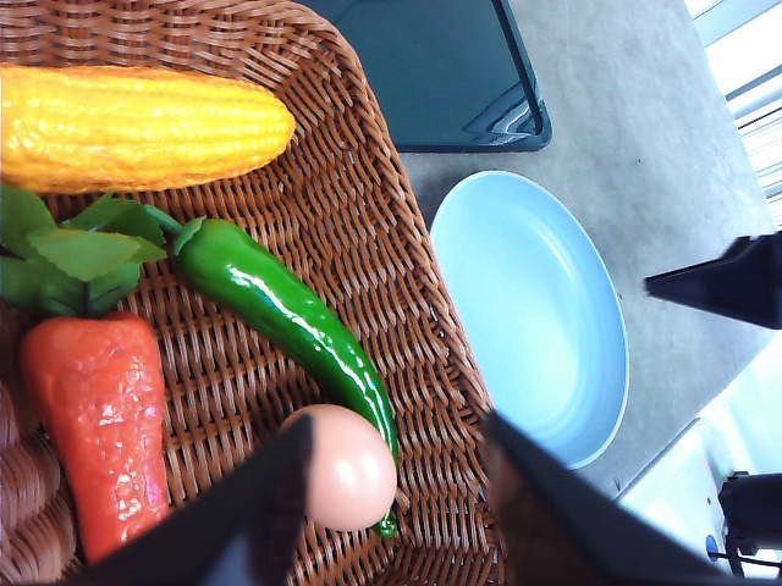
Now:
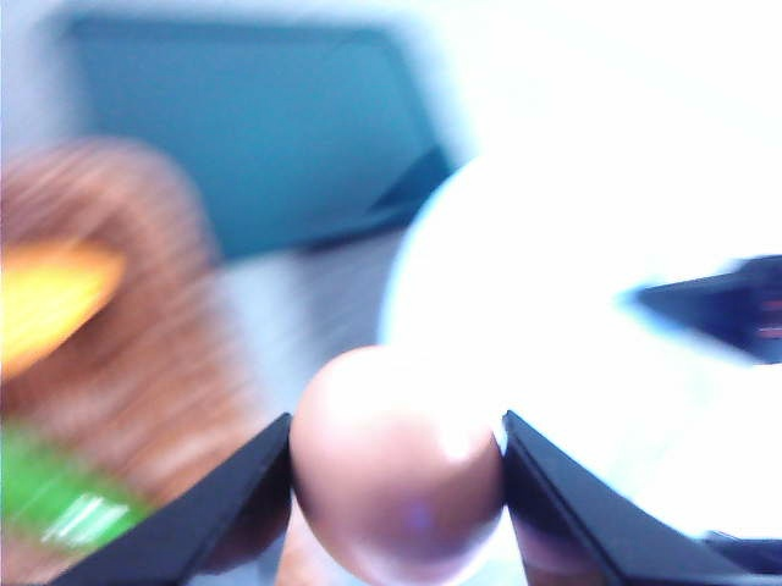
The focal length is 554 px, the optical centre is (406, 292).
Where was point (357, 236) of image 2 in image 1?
[456, 155]
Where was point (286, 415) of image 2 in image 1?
moved
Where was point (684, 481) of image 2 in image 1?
[708, 424]
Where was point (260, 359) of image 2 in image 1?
hidden
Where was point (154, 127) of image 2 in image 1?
hidden
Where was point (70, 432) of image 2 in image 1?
hidden
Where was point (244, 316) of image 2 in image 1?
hidden
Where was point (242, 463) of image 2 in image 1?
on the gripper
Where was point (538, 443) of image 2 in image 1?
on the gripper
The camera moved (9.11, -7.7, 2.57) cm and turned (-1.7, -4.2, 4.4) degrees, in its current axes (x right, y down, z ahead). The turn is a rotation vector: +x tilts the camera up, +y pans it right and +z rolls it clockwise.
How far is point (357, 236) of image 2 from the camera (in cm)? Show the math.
Match in image 1: (456, 155)
Lens distortion: small
Corrected for the turn = (456, 155) rotated by (1.7, 4.2, -4.4) degrees = (486, 131)
Shift in x = 486 − 357 = 129 px
Pixels from centre = 486 − 406 = 80 px
Depth = (focal length × move right − pixels from centre × move ahead) ÷ shift = (554 × 9.11 − 80 × 2.57) ÷ 129 = (5046.94 − 205.6) ÷ 129 = 4841.34 ÷ 129 = 37.5 cm
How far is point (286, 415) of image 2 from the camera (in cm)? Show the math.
Match in image 1: it moved, so can't triangulate
Depth by eye ≈ 12.4 cm
